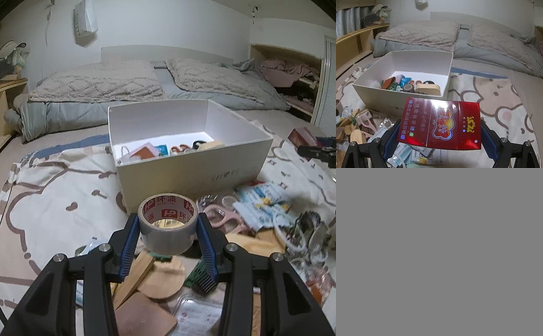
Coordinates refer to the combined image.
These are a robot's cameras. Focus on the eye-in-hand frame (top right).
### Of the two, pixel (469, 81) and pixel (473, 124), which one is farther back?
Pixel (469, 81).

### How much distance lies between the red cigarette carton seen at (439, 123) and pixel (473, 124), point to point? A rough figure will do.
4 centimetres.

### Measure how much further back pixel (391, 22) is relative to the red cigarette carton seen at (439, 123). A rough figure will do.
88 centimetres.

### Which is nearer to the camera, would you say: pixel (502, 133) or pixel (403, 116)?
Pixel (403, 116).

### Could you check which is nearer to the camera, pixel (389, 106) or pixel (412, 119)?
Pixel (412, 119).

